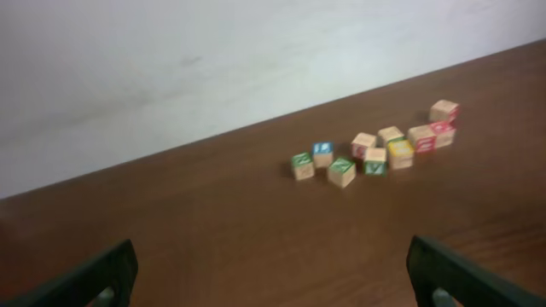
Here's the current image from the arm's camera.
Tell me how wide the neighbour cube located at (342,170) is. I need it in cm. Leave out the unit. 4.5
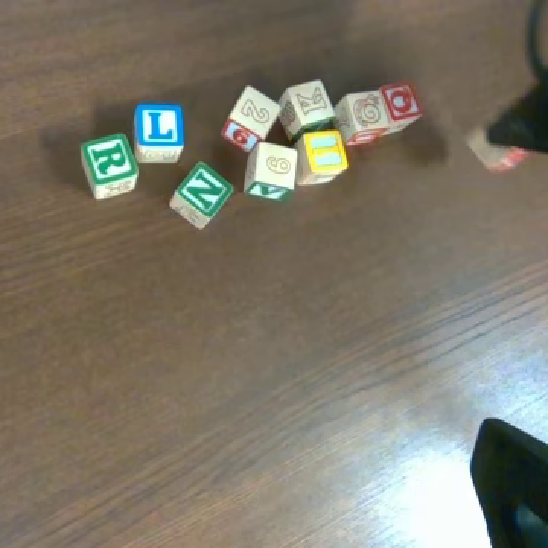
Tell me how wide the blue-faced cube located at (160,124) is. I need it in cm. Leave out the unit. 3.2
